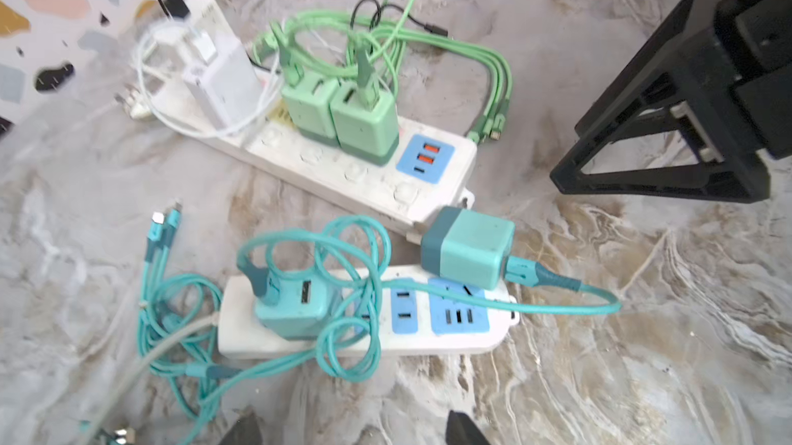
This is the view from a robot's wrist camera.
Is the long power strip at pixel column 350, row 178 within a radius of 40cm around the gripper fingertips? Write 1 for yes and 0 for no. Answer: 1
